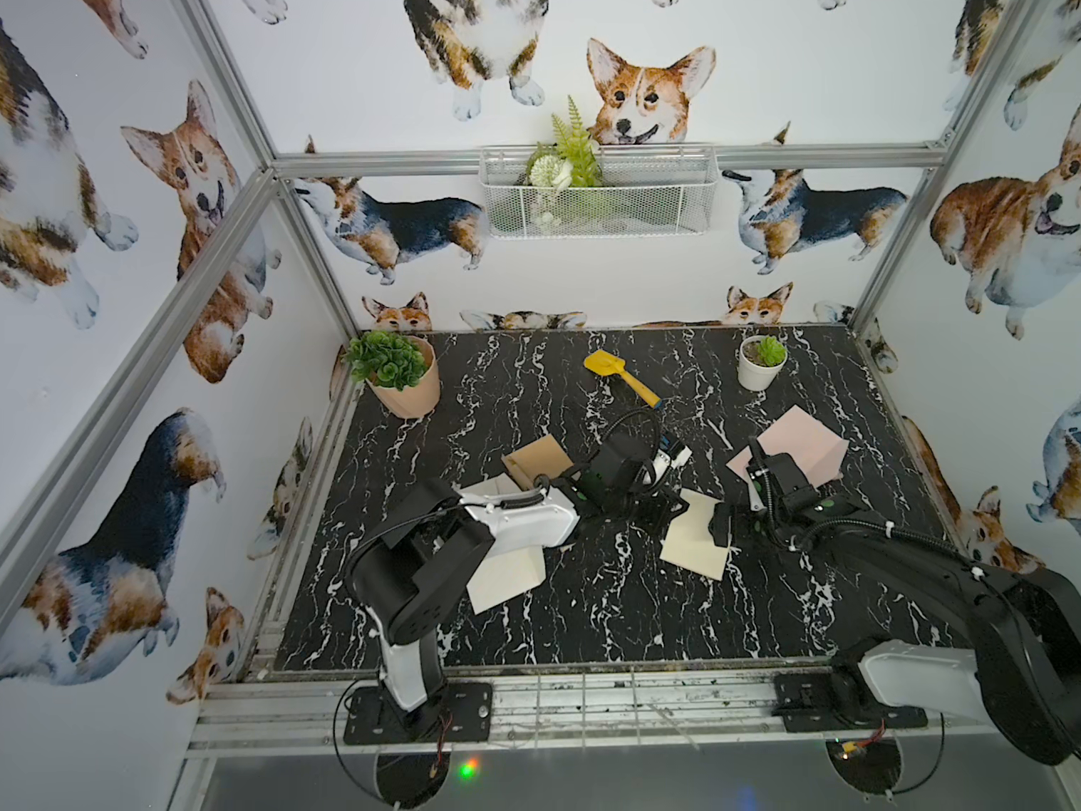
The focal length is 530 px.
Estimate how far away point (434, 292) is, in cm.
120.5
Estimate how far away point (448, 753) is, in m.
0.723
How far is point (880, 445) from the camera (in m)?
1.043
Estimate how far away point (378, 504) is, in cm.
96.8
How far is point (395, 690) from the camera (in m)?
0.615
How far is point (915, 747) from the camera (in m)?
0.727
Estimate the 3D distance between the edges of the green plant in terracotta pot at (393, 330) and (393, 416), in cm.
17.3
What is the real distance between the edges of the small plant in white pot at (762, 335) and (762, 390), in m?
0.121
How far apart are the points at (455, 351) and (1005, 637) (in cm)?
104.0
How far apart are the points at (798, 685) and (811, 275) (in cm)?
80.7
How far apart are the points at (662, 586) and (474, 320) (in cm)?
72.7
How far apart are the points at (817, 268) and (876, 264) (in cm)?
12.7
